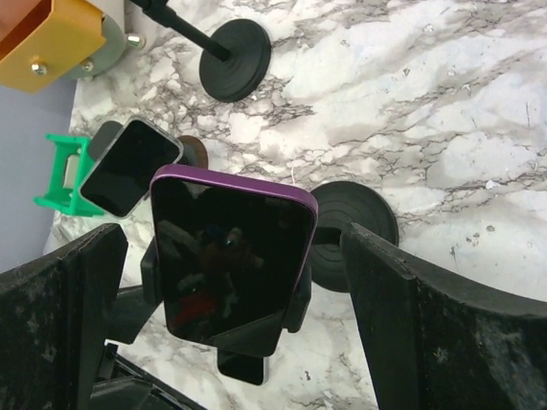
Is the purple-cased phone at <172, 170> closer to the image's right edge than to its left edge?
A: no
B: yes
A: no
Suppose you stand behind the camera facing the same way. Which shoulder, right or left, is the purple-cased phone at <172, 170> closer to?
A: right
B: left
B: left
